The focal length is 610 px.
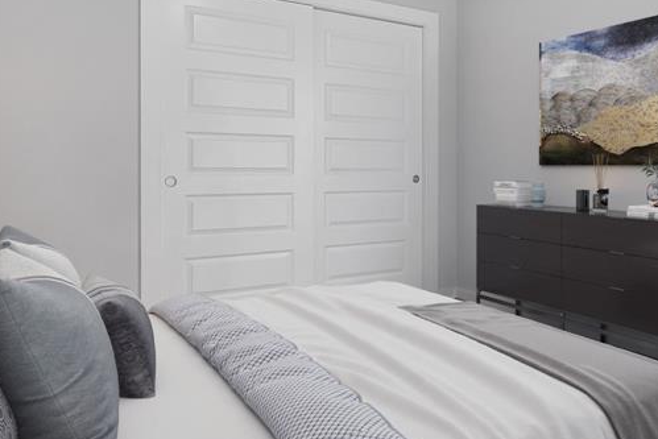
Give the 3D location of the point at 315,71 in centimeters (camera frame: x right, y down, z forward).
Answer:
(-7, -104, 433)

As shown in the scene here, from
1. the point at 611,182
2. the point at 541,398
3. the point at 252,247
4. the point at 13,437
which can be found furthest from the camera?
the point at 252,247

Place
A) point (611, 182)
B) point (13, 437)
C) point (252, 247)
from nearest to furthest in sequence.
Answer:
1. point (13, 437)
2. point (611, 182)
3. point (252, 247)

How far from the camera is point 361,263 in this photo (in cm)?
461

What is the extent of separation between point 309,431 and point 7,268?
0.79 metres

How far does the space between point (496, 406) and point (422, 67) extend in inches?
149

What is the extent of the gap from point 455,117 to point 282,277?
1891 millimetres

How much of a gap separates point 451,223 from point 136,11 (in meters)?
2.71

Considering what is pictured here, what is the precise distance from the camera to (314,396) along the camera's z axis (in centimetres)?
134

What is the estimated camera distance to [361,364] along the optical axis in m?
1.64

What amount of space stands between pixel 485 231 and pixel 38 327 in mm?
3253

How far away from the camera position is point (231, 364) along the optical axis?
164 cm

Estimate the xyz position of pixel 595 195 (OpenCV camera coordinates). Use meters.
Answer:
(1.59, -0.14, 3.42)

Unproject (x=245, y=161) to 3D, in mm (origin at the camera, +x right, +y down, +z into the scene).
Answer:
(-514, -389, 4161)

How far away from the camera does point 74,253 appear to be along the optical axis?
3754 mm

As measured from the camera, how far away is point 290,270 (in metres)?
4.37

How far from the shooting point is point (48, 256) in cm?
190

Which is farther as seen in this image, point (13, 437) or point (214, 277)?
point (214, 277)

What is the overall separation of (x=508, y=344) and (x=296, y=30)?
122 inches

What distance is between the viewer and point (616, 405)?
4.36 feet

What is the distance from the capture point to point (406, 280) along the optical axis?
481cm

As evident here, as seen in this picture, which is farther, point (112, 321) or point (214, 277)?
point (214, 277)

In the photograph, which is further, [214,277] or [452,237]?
[452,237]
